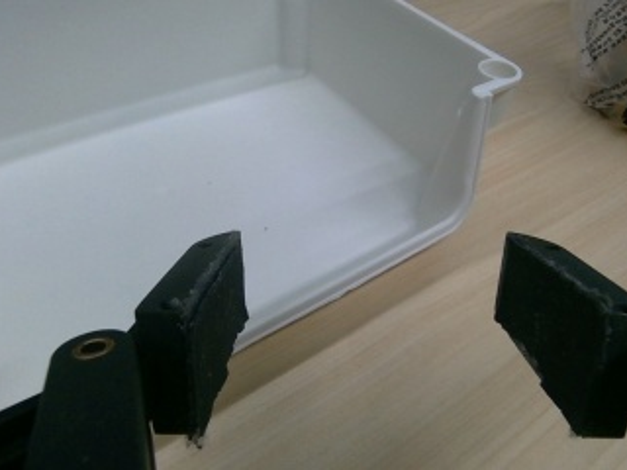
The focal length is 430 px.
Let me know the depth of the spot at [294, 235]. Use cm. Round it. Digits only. 22
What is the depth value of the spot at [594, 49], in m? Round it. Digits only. 0.28
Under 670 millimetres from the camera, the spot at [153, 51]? Yes
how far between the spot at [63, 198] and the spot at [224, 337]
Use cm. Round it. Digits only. 19
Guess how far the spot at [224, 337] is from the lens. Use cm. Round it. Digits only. 9
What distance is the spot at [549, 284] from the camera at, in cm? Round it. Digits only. 8
